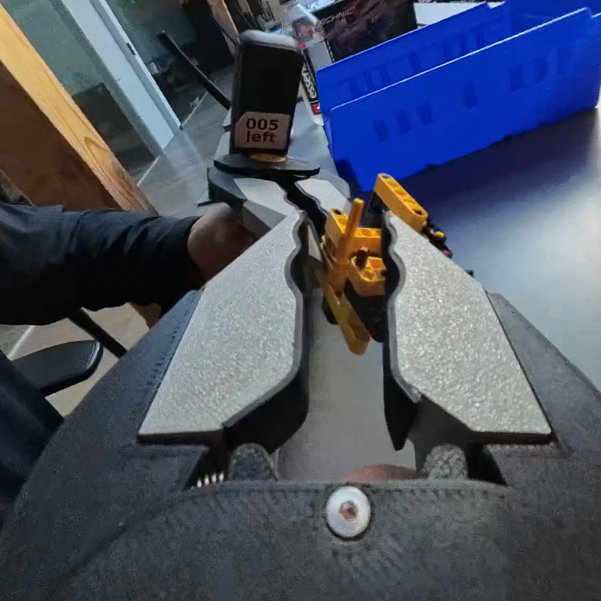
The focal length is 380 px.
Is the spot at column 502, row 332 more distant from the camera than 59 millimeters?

Yes.

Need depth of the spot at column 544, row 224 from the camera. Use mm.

264

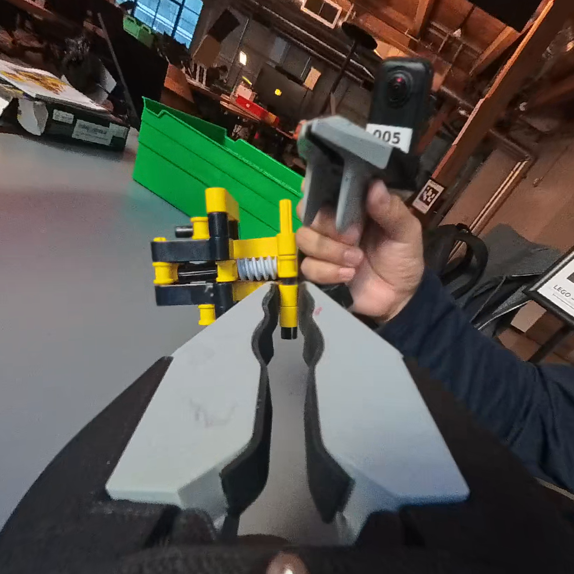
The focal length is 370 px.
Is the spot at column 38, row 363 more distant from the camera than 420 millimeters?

No.

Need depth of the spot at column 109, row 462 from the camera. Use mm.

66

